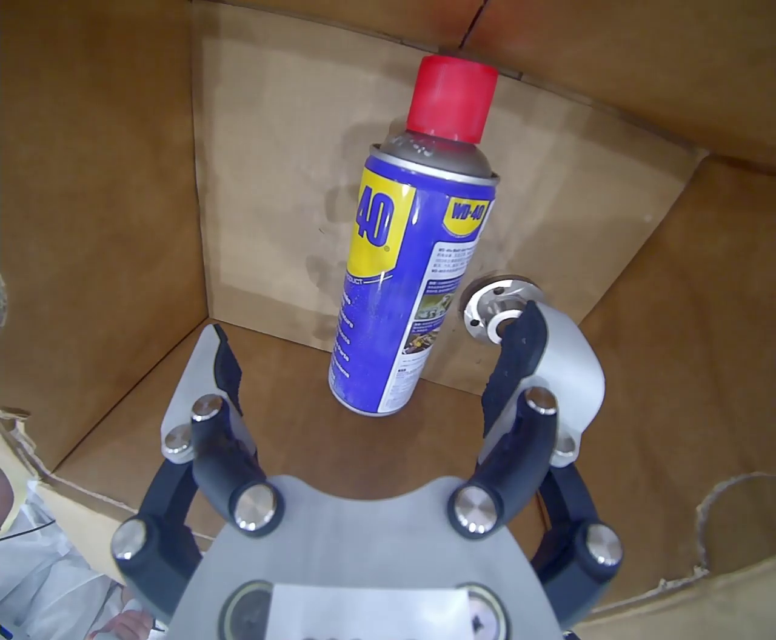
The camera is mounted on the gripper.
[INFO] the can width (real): 5.8 cm
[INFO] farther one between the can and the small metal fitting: the small metal fitting
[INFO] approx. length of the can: 19.0 cm
